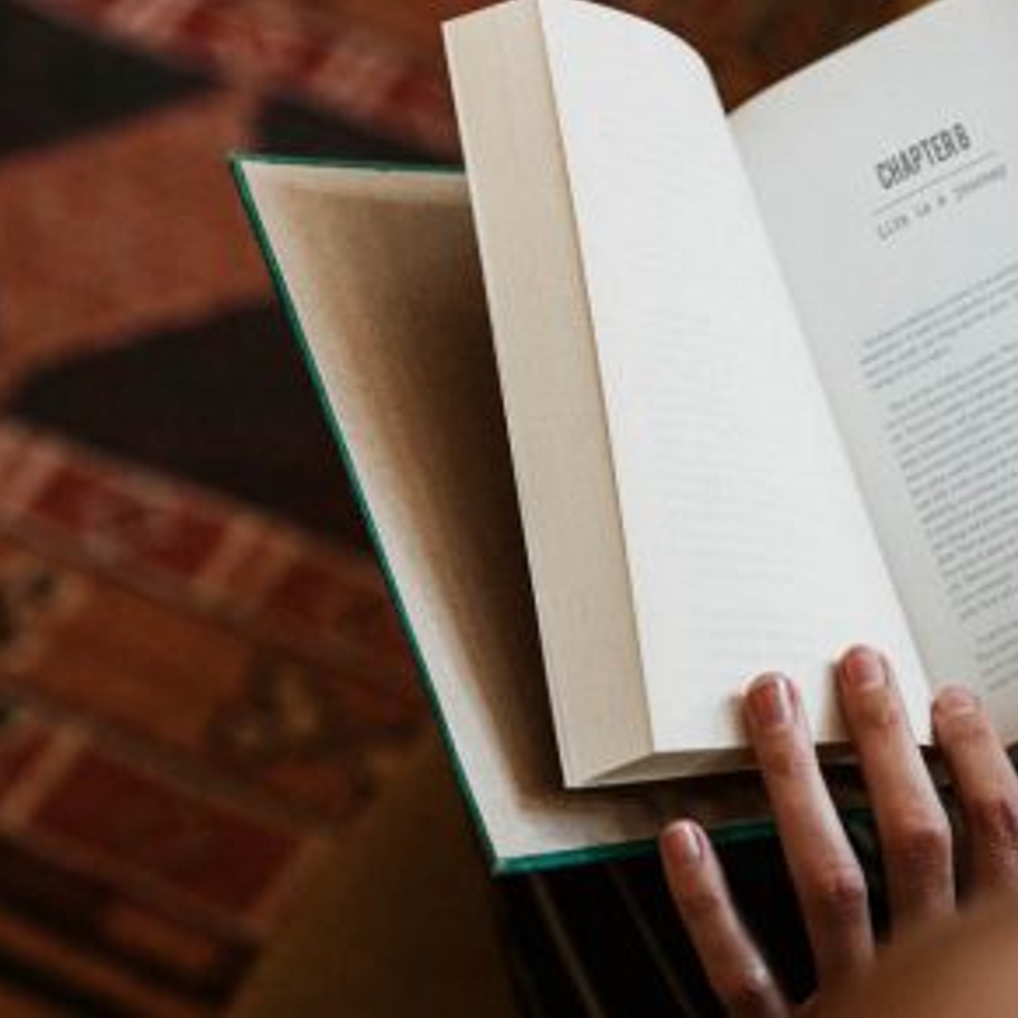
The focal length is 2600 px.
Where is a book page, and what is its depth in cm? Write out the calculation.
Position in the image: (704, 397)
Opposite edges: (606, 12), (823, 739)
Apparent size = sqrt((823 - 606)**2 + (739 - 12)**2) = 759 px
True size ~ 19.5 cm
Depth = focal length * true size / apparent size = 2600 * 19.5 / 759 = 66.8 cm
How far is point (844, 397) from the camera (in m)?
0.711
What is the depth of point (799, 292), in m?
0.725
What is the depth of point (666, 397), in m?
0.652
